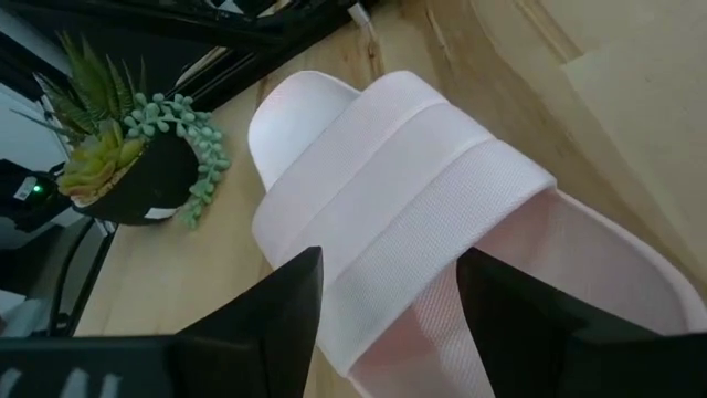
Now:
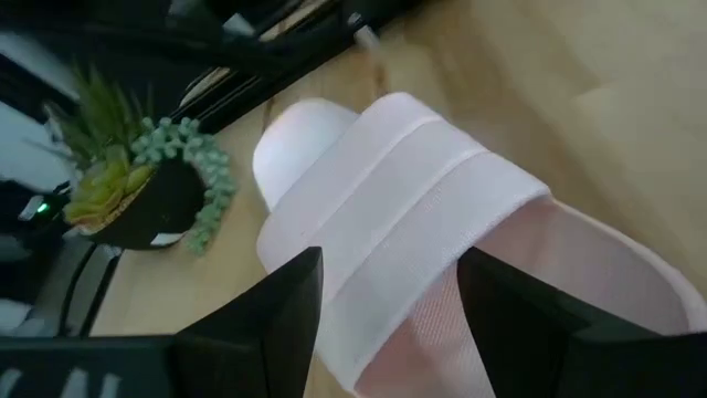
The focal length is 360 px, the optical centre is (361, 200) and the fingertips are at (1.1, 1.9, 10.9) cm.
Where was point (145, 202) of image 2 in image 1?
[137, 176]
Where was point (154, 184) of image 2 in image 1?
[146, 157]
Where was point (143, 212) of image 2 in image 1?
[135, 186]
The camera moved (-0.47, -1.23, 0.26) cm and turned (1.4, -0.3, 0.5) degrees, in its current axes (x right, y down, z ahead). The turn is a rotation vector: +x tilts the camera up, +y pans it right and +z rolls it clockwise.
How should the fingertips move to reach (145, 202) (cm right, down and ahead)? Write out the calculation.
Match in image 1: (137, 176)
Lens distortion: small, but there's too little parallax to triangulate reliably
Estimated depth ~ 26.8 cm
Right of the camera ~ -16.3 cm
Down from the camera ~ 0.2 cm
Offset = (right, down, depth) - fingertips = (-16.3, 0.2, 26.8) - (1.1, 1.9, 10.9) = (-17.4, -1.7, 15.9) cm
Would closing now pinch that exact spot? no
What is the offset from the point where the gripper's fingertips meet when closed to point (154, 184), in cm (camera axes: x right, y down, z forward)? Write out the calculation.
Match in image 1: (146, 157)
Lens distortion: small
Without the rotation = (146, 157) rotated by (-1.4, 0.3, -0.5) degrees = (149, 168)
Shift in y = 168 - 184 = -16 px
Pixels from centre = 168 - 200 = -32 px
Depth = (focal length * move down - pixels from centre * move ahead) / shift = (360 * (-1.23) - (-32) * 0.26) / (-16) = (-442.8 - (-8.32)) / (-16) = -434.48 / (-16) = 27.2 cm
Right of the camera ~ -15.8 cm
Down from the camera ~ -1.2 cm
Offset = (right, down, depth) - fingertips = (-15.8, -1.2, 27.2) - (1.1, 1.9, 10.9) = (-16.9, -3.1, 16.3) cm
Would closing now pinch that exact spot? no
